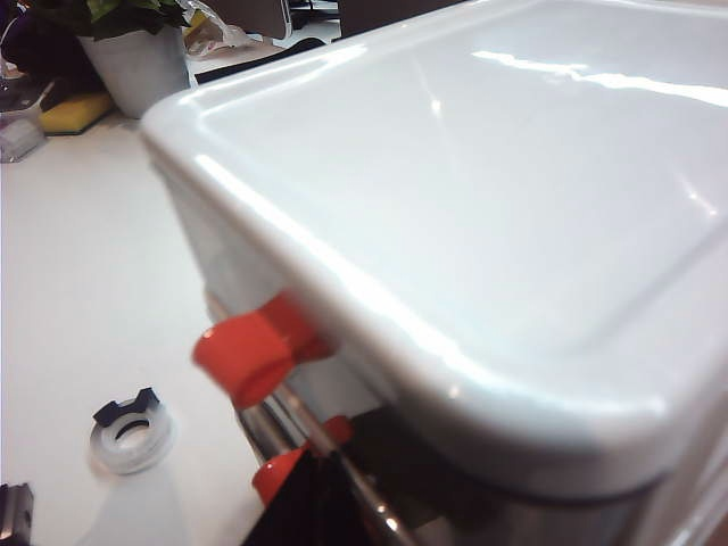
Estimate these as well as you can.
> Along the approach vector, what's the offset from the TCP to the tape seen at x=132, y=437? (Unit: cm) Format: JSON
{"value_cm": 17.6}
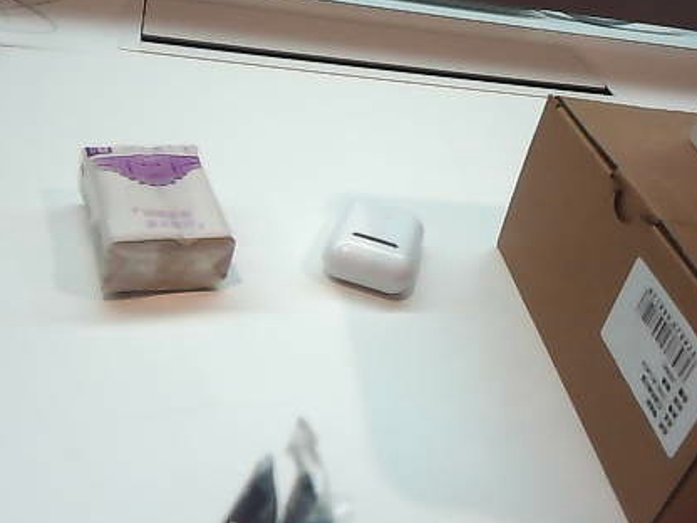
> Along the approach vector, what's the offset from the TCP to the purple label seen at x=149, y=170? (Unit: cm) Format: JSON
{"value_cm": 24.1}
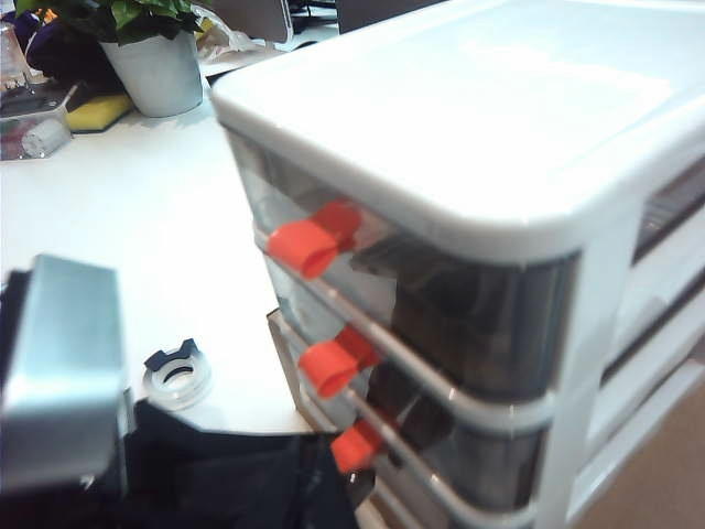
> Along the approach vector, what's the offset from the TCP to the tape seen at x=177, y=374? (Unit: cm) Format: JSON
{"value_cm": 22.9}
